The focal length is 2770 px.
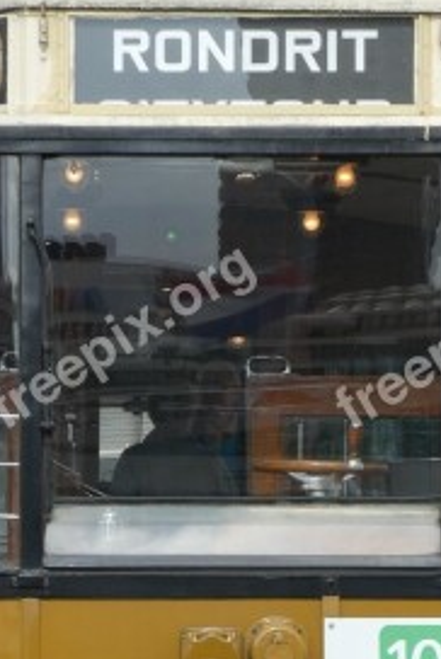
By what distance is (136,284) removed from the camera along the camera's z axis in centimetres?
694

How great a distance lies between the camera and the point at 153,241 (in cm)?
696

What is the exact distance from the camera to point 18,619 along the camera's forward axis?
6.73 metres

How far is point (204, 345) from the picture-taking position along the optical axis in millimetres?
6920

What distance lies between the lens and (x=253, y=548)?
6.84 m

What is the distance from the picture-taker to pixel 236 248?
22.8 ft

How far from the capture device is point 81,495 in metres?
6.88

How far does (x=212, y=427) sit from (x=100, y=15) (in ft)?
3.52

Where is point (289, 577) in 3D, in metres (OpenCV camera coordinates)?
(0.17, 0.61, 6.77)

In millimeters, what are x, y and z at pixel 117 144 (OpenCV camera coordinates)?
(-257, -462, 6923)

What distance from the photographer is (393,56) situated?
7.01m

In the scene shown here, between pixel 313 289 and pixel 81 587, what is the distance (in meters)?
0.95

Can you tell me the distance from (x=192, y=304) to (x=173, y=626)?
0.81 meters

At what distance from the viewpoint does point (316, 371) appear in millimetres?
6933

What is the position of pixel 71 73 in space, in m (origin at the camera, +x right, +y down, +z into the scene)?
(-0.37, -0.64, 6.97)

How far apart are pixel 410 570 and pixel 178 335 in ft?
2.71

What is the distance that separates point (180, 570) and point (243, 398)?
1.54ft

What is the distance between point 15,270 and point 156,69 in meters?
0.62
